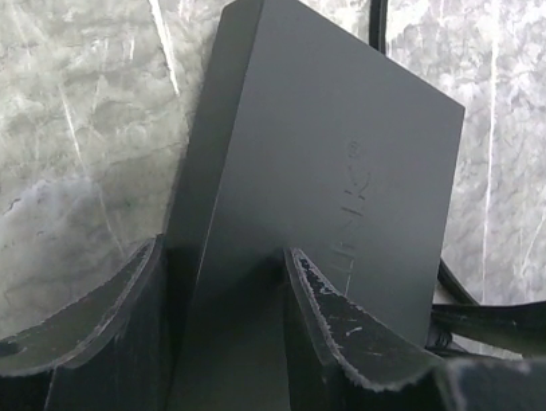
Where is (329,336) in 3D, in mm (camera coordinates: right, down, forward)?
(9, 21, 86)

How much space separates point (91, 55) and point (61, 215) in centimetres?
4.8

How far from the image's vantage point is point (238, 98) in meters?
0.145

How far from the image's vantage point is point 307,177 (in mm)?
159

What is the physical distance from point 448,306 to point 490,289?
0.236ft

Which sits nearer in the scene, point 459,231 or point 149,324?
point 149,324

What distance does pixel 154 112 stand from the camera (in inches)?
6.41

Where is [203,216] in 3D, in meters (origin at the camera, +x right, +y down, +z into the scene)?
(-0.019, 0.003, 0.142)

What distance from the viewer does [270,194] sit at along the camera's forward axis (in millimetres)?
150

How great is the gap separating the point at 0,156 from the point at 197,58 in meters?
0.070

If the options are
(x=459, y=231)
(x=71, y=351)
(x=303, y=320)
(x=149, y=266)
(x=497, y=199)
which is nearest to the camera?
(x=71, y=351)

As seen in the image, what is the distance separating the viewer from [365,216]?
17.3cm

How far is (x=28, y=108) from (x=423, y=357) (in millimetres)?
119

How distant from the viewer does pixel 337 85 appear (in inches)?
6.51

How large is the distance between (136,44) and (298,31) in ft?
0.164

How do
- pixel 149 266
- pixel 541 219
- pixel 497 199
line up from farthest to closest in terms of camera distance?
1. pixel 541 219
2. pixel 497 199
3. pixel 149 266

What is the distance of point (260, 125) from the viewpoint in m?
0.148

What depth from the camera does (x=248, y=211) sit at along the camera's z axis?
0.146 meters

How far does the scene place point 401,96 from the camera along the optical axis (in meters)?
0.184

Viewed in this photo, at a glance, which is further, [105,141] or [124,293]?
[105,141]

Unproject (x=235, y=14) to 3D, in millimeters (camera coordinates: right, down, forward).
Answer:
(-12, -60, 162)

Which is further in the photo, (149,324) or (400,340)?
(149,324)
